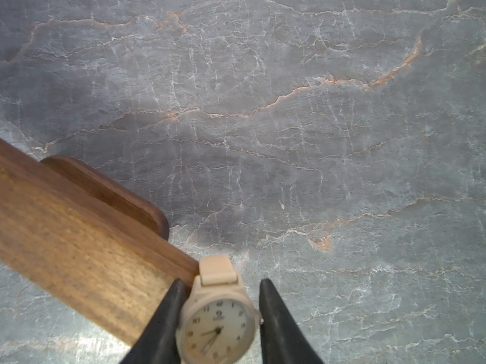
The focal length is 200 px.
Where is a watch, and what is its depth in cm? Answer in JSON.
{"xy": [217, 327], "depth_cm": 7.2}
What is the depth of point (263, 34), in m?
0.209
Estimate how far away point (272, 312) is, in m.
0.073
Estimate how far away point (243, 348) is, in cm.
7.6
